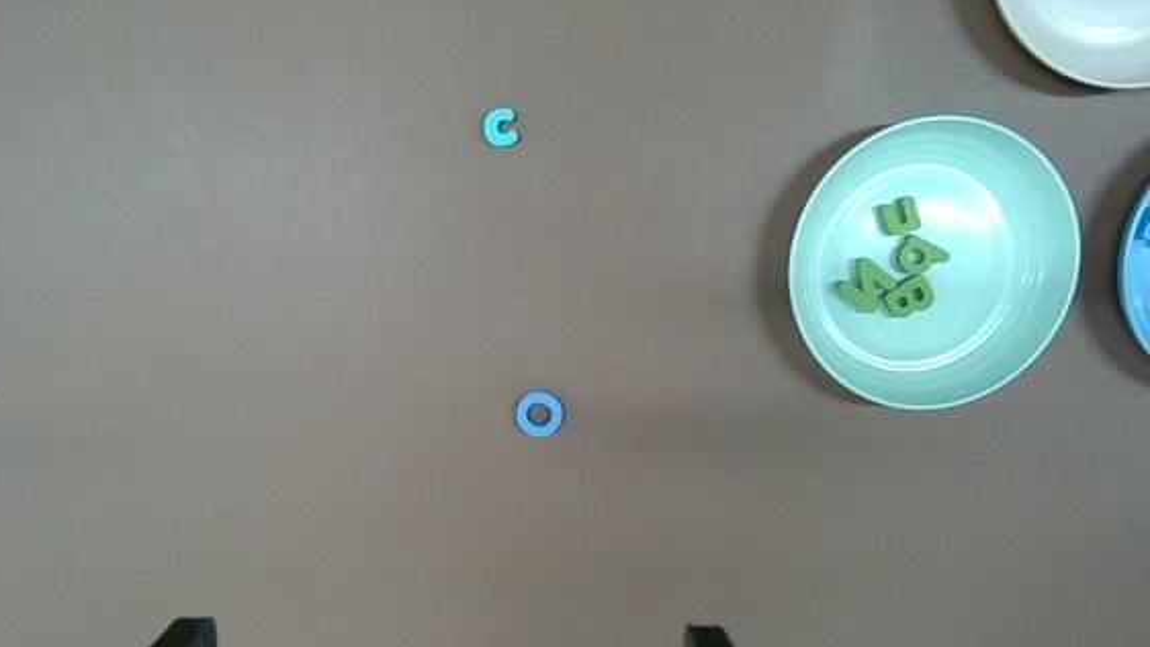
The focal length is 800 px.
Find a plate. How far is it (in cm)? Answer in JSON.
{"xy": [938, 240], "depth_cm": 55.1}
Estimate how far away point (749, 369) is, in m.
0.571
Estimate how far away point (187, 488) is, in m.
0.585
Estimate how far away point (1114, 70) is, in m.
0.524
